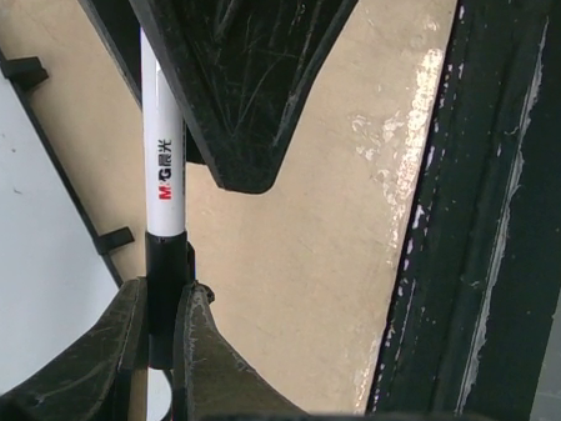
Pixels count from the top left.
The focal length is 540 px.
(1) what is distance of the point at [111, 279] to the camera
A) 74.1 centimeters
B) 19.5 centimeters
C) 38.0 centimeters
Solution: C)
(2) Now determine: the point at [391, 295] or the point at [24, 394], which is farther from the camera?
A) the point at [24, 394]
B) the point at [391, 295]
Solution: B)
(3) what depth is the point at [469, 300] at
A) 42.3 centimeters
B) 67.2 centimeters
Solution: A)
